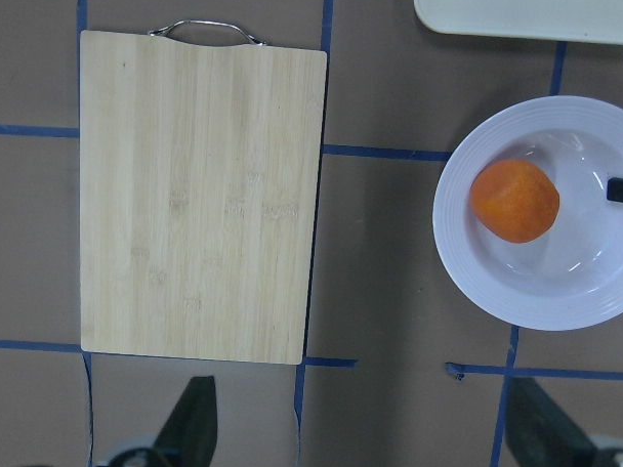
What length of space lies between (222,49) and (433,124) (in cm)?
22.9

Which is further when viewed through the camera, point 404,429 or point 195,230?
point 404,429

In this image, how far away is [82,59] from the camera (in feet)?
1.545

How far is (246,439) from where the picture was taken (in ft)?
1.830

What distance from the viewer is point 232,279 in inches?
20.18

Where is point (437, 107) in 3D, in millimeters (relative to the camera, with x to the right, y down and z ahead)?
(131, -132, 498)

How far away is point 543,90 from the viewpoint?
50.0 centimetres

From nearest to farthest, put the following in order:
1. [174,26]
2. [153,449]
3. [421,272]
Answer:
1. [153,449]
2. [174,26]
3. [421,272]

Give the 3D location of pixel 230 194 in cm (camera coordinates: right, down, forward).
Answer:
(-8.5, -4.1, 49.7)

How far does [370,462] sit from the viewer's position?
568mm

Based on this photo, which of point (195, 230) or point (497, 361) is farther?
point (497, 361)

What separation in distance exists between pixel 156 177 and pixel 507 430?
1.405ft

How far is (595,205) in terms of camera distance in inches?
19.57

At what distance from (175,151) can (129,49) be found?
107mm

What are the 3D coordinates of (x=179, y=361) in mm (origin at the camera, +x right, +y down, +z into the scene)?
(-149, 145, 537)

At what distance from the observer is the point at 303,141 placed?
0.490 m

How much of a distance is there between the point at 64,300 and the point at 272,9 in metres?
0.381

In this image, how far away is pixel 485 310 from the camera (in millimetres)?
535

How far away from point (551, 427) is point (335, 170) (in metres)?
0.406

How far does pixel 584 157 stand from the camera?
1.622ft

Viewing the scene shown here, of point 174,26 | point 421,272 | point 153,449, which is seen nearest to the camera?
point 153,449

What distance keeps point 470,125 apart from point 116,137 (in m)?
0.369

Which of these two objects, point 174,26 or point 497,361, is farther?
point 497,361
